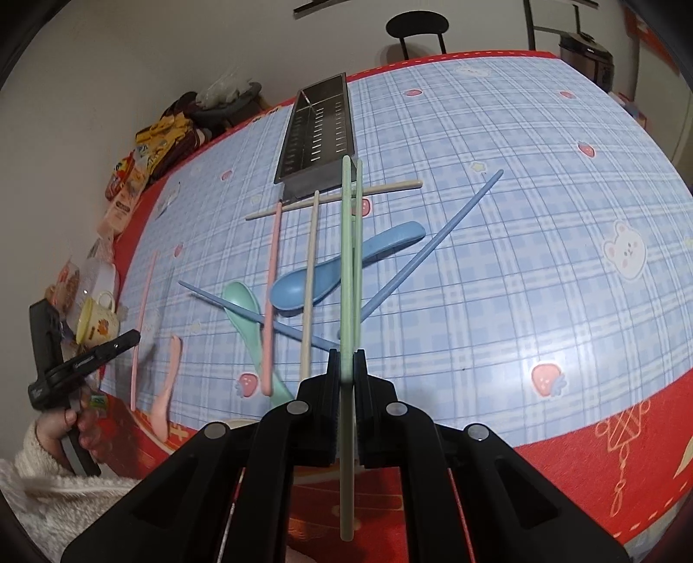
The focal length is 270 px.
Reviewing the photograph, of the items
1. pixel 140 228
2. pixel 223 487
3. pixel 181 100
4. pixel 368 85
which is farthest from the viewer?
pixel 181 100

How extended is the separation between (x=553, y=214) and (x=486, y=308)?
0.12 meters

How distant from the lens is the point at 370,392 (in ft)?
0.29

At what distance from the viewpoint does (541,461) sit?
0.12 metres

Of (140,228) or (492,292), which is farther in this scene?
(140,228)

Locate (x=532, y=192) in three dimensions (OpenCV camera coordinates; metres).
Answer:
(0.181, -0.092, 0.198)

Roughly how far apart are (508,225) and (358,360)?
0.600ft

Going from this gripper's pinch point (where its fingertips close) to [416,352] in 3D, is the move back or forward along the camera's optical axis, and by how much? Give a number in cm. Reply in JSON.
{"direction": "forward", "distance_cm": 6.0}

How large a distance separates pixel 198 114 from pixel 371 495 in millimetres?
1243

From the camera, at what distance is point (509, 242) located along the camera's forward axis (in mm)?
192

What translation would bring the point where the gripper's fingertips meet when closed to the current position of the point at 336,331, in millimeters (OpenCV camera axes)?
(-8, 0, 92)

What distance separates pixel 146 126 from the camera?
792 millimetres

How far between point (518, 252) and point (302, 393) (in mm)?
197

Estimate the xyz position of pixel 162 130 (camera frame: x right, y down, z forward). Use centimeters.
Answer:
(-75.0, -64.9, 75.6)

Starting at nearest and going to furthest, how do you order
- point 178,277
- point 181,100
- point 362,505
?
1. point 362,505
2. point 178,277
3. point 181,100

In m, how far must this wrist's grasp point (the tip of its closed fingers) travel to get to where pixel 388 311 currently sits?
0.09

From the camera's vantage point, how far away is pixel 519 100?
0.816 feet

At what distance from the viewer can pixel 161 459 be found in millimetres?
236

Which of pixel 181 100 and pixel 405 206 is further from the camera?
pixel 181 100

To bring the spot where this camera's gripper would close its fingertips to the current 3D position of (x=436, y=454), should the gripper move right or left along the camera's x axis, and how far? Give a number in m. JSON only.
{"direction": "right", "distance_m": 0.023}

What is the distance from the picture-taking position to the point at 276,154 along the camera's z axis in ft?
1.26

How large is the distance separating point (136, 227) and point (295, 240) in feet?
2.04

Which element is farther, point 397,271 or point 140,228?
point 140,228

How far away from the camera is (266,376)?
0.20m

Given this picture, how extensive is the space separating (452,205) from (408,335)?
0.13 meters

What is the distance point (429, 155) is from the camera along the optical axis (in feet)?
0.86

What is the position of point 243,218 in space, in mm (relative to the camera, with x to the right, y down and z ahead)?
(-140, -95, 340)
